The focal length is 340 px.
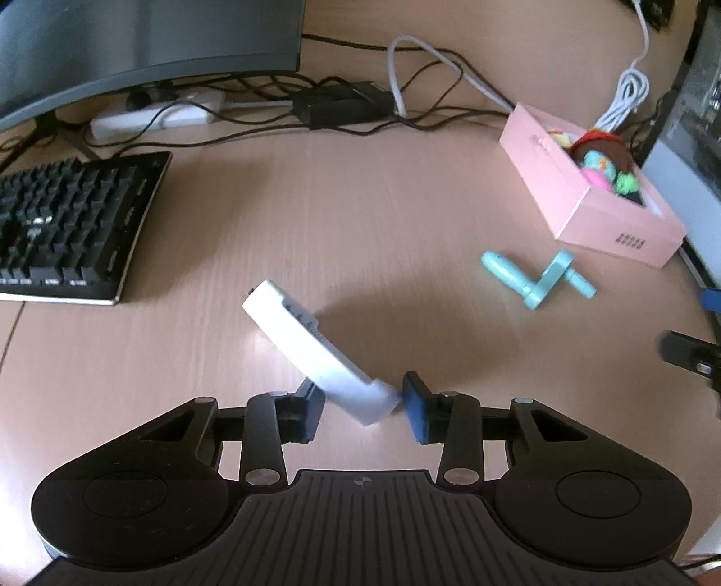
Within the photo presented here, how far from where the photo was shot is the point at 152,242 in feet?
0.693

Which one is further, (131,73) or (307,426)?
(131,73)

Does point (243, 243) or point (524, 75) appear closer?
point (243, 243)

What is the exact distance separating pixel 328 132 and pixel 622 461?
1.213 feet

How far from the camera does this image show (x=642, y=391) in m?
0.192

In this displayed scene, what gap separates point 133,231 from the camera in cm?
18.4

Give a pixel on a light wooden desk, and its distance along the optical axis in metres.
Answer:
(361, 217), 0.255 metres

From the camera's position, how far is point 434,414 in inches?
4.02

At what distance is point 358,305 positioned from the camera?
20.5 cm

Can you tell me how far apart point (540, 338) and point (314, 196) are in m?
0.203

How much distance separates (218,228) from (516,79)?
1.418 feet

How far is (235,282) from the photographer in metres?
0.202

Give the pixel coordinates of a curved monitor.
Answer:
(135, 45)

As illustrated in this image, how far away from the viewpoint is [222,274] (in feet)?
0.669

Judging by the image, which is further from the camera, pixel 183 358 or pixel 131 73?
pixel 131 73

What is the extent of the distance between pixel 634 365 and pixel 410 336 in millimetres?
199

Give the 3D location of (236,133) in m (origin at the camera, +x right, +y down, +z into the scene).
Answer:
(-0.135, -0.179, 0.314)

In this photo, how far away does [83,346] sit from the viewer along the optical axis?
0.155 metres

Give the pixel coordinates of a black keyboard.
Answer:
[68,226]

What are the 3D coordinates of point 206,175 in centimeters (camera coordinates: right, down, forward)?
(-13.9, -11.1, 26.5)
